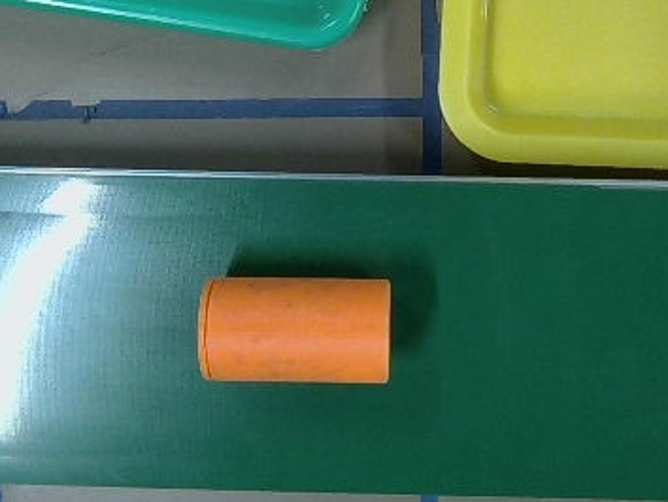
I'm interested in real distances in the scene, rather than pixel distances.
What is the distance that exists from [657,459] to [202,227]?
23.5 centimetres

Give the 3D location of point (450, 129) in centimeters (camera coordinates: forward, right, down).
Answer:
(45.5, 6.1, -6.4)

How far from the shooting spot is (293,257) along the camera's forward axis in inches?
15.83

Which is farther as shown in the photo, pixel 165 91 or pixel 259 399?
pixel 165 91

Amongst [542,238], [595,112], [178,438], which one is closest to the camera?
[542,238]

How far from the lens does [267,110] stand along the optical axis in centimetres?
46.1

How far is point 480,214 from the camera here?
1.287ft

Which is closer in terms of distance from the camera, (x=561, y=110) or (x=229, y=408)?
(x=229, y=408)

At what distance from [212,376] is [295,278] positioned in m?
0.057

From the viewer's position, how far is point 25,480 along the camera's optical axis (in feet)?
1.402

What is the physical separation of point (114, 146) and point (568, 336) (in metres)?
0.253

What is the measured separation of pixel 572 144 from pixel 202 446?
22.9 cm

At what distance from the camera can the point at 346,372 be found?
376 millimetres

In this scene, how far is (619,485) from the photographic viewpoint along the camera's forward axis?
408 mm

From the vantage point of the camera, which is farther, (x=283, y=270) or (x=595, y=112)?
(x=595, y=112)

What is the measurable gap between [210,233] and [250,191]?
26 mm

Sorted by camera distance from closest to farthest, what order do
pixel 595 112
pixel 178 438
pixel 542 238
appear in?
pixel 542 238 → pixel 178 438 → pixel 595 112

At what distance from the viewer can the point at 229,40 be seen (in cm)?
45.6

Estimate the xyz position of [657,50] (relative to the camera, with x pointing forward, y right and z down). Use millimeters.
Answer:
(439, 166, -103)

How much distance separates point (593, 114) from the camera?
0.447 metres

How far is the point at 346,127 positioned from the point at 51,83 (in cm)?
15.6

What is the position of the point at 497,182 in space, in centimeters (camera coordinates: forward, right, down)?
(39.0, 7.3, -3.1)

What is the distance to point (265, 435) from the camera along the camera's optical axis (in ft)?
1.366
